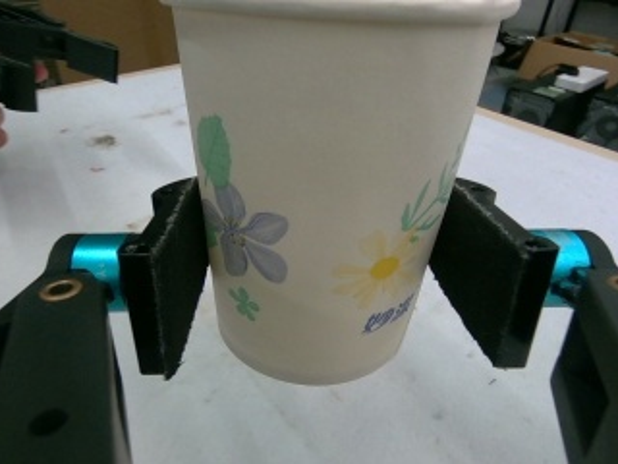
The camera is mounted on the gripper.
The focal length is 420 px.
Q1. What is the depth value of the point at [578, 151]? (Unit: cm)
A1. Around 38.0 cm.

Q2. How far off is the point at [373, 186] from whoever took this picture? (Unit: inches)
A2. Around 2.8 in.

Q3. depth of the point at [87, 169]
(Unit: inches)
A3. Around 12.9 in.

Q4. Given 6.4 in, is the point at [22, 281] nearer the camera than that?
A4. No.

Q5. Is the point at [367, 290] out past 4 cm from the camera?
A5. Yes.

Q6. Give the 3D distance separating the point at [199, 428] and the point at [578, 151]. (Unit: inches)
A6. Around 15.1 in.

